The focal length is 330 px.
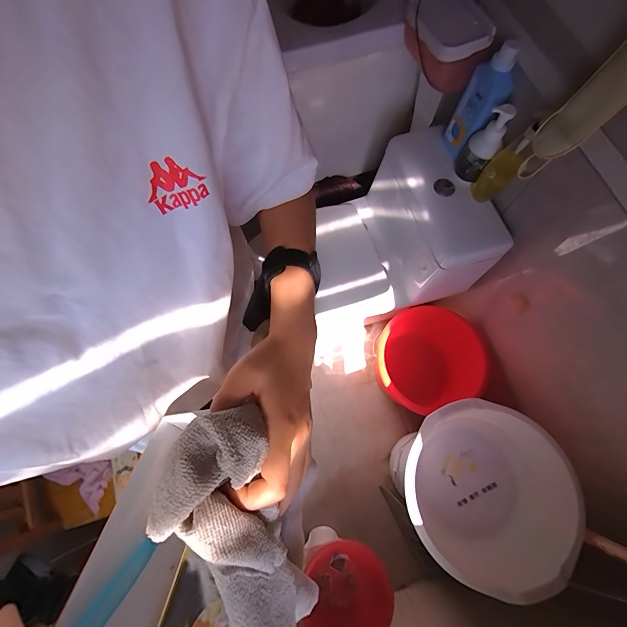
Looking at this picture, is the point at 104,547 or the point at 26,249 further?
the point at 104,547

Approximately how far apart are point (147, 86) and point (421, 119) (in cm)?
97.4

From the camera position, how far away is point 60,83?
15.4cm

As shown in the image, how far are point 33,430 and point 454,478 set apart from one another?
0.98 m

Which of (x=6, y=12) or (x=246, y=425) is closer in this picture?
(x=6, y=12)

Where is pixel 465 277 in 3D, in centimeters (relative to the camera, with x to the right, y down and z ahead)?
(43.0, -10.1, 94.3)

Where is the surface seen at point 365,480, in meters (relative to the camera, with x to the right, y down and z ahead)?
(0.192, 0.614, 1.222)

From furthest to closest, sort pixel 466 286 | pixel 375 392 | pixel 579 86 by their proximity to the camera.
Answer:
pixel 375 392 > pixel 466 286 > pixel 579 86

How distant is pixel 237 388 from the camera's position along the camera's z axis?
22.3 centimetres

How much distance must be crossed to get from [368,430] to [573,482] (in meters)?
0.67

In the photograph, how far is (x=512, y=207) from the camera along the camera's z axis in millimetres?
850

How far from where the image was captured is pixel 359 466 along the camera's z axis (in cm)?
124.4

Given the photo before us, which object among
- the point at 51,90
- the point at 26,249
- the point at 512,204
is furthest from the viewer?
the point at 512,204

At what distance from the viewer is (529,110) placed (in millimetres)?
682

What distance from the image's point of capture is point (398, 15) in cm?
85.9

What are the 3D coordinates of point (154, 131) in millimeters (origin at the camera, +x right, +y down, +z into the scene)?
(-93, -106, 194)

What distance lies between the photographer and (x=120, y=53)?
0.539 feet

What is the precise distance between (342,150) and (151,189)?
121.6cm

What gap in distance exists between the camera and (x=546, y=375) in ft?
3.15

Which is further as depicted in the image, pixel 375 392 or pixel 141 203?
pixel 375 392

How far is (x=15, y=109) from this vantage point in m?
0.15

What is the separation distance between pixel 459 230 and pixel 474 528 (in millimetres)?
758

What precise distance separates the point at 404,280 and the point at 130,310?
36.54 inches
